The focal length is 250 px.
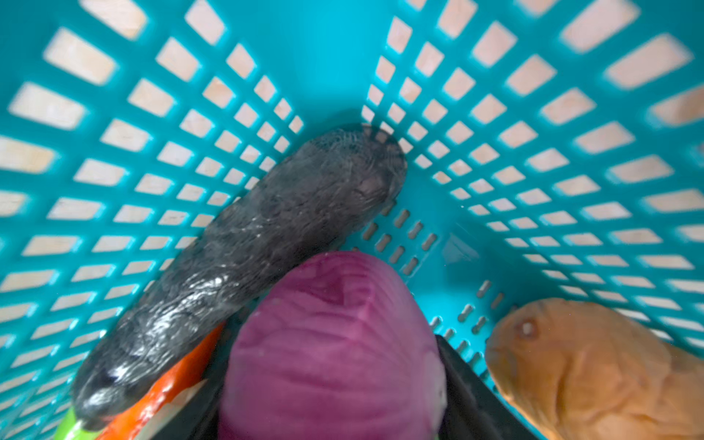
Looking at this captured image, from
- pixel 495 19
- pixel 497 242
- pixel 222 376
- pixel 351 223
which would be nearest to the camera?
pixel 495 19

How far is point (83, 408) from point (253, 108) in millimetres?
115

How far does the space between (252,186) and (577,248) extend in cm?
13.2

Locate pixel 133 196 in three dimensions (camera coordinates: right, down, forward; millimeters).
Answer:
(-61, -3, 73)

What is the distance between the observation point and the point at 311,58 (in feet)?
0.281

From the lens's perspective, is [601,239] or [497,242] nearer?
[601,239]

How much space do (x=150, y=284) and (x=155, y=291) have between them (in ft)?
0.043

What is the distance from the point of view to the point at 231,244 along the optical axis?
9.0 centimetres

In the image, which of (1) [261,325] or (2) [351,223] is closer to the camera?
(1) [261,325]

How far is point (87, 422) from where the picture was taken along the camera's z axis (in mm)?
89

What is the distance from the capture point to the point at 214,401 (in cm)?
6.9

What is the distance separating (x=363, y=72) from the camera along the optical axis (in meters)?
0.090

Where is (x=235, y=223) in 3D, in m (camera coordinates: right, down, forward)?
(-0.040, 0.005, 0.092)

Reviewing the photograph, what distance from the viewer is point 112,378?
8.6 cm

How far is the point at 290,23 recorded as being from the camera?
73 mm

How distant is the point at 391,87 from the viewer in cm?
8.8

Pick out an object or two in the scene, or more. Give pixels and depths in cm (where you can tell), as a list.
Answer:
- potatoes (590,373): 7.4 cm
- carrot (168,384): 11.0 cm
- purple onion (334,343)

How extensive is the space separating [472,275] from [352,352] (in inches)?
3.66
